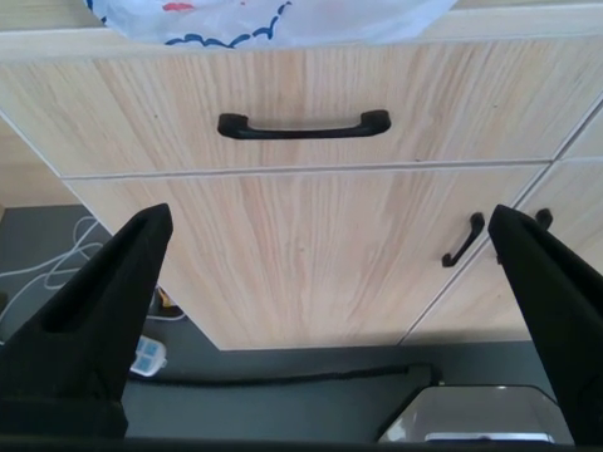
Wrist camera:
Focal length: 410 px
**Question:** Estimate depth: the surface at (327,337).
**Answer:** 90.9 centimetres

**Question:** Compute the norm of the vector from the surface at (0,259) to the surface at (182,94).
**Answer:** 113.0 centimetres

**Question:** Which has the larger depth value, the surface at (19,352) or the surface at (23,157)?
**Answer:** the surface at (23,157)

